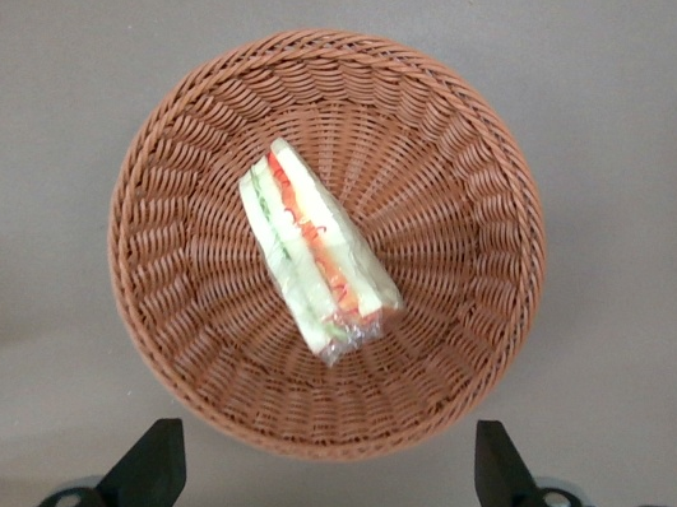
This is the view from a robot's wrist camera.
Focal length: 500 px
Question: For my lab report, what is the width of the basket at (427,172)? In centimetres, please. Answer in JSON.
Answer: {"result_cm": 28.7}

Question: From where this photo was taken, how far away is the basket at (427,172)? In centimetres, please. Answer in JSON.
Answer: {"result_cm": 35.3}

